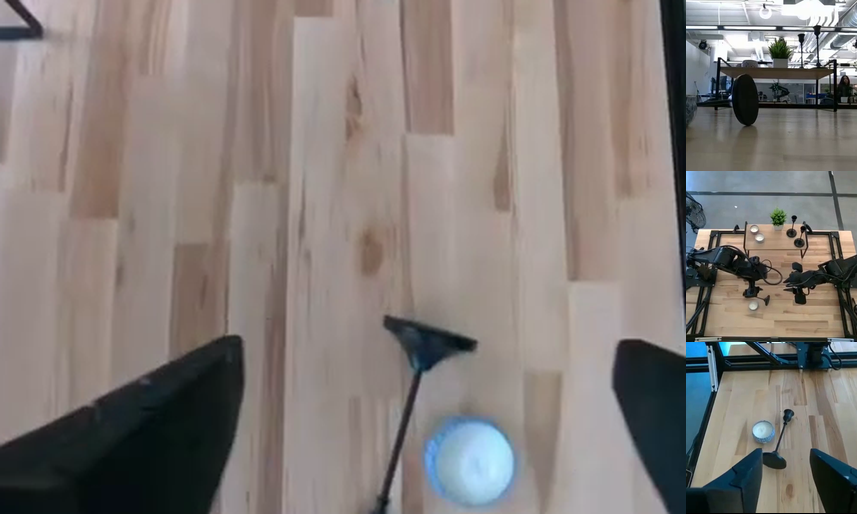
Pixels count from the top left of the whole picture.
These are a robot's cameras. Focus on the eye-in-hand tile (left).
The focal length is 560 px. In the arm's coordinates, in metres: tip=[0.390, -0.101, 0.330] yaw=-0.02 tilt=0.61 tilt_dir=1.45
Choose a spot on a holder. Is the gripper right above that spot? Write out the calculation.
Holder: pixel (403, 435)
Where the gripper would land: (364, 412)
Gap right in the picture ≈ 0.029 m
Gap up in the picture ≈ -0.018 m
Picture right, in the arm's axes = (cos(yaw), sin(yaw)) = (cos(-0.02), sin(-0.02)) = (1.000, -0.020)
Picture up, in the arm's axes = (-sin(yaw), cos(yaw)) = (0.020, 1.000)
Move = gap right × picture right + gap up × picture up = 0.029 × (1.000, -0.020) + (-0.018) × (0.020, 1.000) = (0.029, -0.019) m
Target = tip + move = (0.390, -0.101) + (0.029, -0.019) = (0.419, -0.120) m
Length of the move = √(0.029² + (-0.019)²) = 0.035 m
Lined up (within 0.02 m)? 0.035 ≥ 0.02, so no
